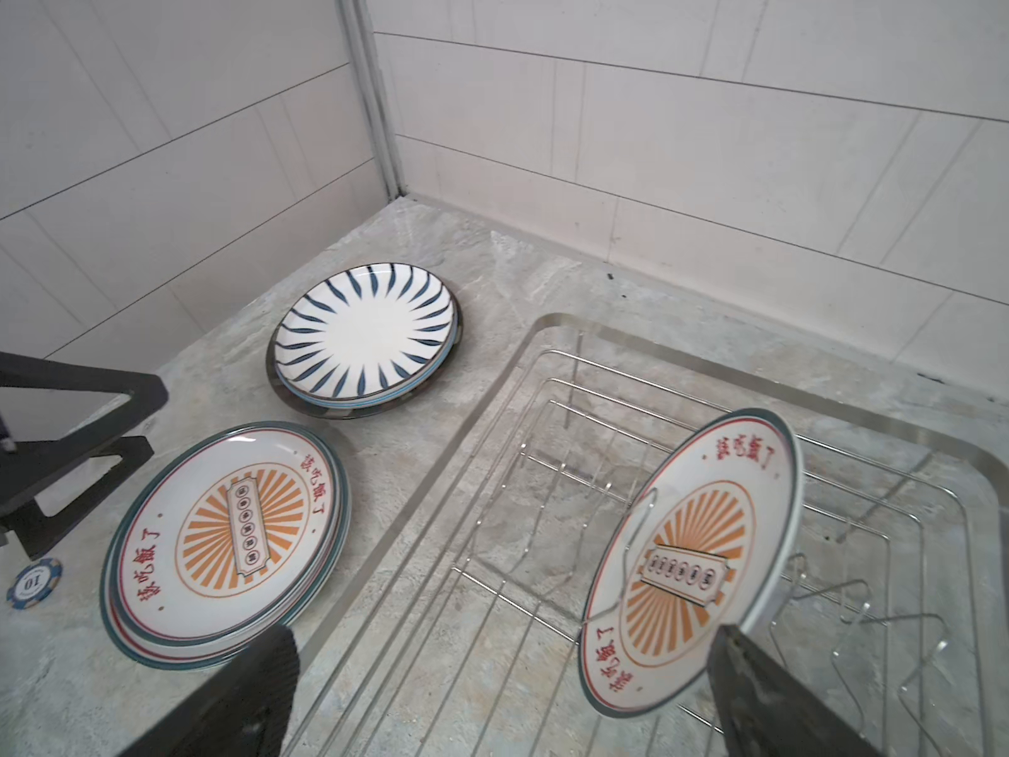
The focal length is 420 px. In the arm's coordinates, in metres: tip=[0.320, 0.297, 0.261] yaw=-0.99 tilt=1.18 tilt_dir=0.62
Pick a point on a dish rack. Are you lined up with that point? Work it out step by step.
Dish rack: at (444, 660)
Spot straight below the gripper: (528, 745)
Gap right in the picture ~ -0.060 m
Gap up in the picture ~ 0.047 m
Picture right, in the arm's axes = (cos(yaw), sin(yaw)) = (cos(-0.99), sin(-0.99)) = (0.549, -0.836)
Picture up, in the arm's axes = (-sin(yaw), cos(yaw)) = (0.836, 0.549)
Move = gap right * picture right + gap up * picture up = -0.060 * (0.549, -0.836) + 0.047 * (0.836, 0.549) = (0.006, 0.076) m
Goal = tip + move = (0.320, 0.297) + (0.006, 0.076) = (0.326, 0.373) m
Length of the move = sqrt(0.006**2 + 0.076**2) = 0.076 m
Lined up (within 0.02 m)? 0.076 >= 0.02, so no
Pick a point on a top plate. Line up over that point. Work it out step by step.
Top plate: at (364, 332)
Spot straight below the gripper: (528, 745)
Gap right in the picture ~ -0.172 m
Gap up in the picture ~ 0.350 m
Picture right, in the arm's axes = (cos(yaw), sin(yaw)) = (cos(-0.99), sin(-0.99)) = (0.549, -0.836)
Picture up, in the arm's axes = (-sin(yaw), cos(yaw)) = (0.836, 0.549)
Move = gap right * picture right + gap up * picture up = -0.172 * (0.549, -0.836) + 0.350 * (0.836, 0.549) = (0.198, 0.336) m
Goal = tip + move = (0.320, 0.297) + (0.198, 0.336) = (0.518, 0.633) m
Length of the move = sqrt(0.198**2 + 0.336**2) = 0.390 m
Already lined up (within 0.02 m)? 0.390 >= 0.02, so no
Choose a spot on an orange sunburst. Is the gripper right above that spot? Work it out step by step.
Orange sunburst: at (208, 574)
Spot straight below the gripper: (528, 745)
Gap right in the picture ~ -0.265 m
Gap up in the picture ~ 0.107 m
Picture right, in the arm's axes = (cos(yaw), sin(yaw)) = (cos(-0.99), sin(-0.99)) = (0.549, -0.836)
Picture up, in the arm's axes = (-sin(yaw), cos(yaw)) = (0.836, 0.549)
Move = gap right * picture right + gap up * picture up = -0.265 * (0.549, -0.836) + 0.107 * (0.836, 0.549) = (-0.056, 0.280) m
Goal = tip + move = (0.320, 0.297) + (-0.056, 0.280) = (0.264, 0.577) m
Length of the move = sqrt((-0.056)**2 + 0.280**2) = 0.286 m
Lined up (within 0.02 m)? 0.286 >= 0.02, so no
